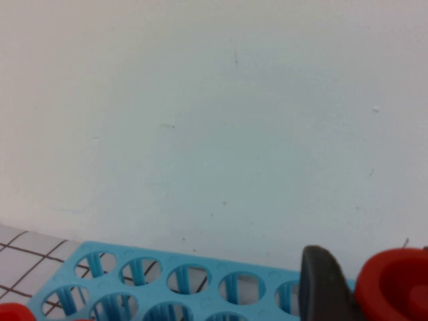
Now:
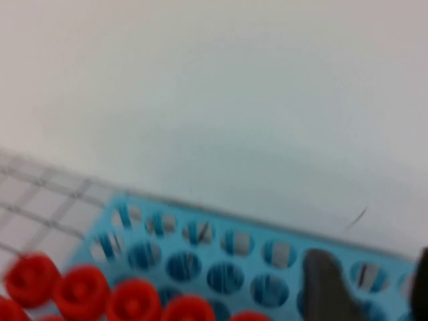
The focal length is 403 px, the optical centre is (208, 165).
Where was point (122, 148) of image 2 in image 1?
[98, 189]
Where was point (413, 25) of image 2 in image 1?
out of view
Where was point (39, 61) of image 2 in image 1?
[4, 90]
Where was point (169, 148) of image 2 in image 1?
[152, 182]
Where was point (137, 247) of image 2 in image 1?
[106, 302]
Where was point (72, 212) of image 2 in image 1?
[37, 274]
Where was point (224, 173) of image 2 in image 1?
[219, 207]
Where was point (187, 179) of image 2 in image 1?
[176, 221]
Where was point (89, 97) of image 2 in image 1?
[59, 127]
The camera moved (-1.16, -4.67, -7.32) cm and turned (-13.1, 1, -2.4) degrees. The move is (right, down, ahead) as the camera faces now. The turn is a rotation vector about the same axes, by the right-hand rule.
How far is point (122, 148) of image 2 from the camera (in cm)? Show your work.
Match in image 1: (98, 189)
Lens distortion: small
Corrected for the turn = (98, 189) rotated by (13.1, -1, 2.4) degrees = (90, 91)
Disparity in y = 91 − 148 = -57 px
Pixels from centre = 91 − 165 = -74 px
Depth = (focal length × move down − pixels from centre × move ahead) ÷ disparity = (403 × (-4.67) − (-74) × (-7.32)) ÷ (-57) = (-1882.01 − 541.68) ÷ (-57) = -2423.69 ÷ (-57) = 42.5 cm
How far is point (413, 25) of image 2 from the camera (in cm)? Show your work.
Match in image 1: out of view, so can't triangulate
Depth by eye ≈ 24.3 cm
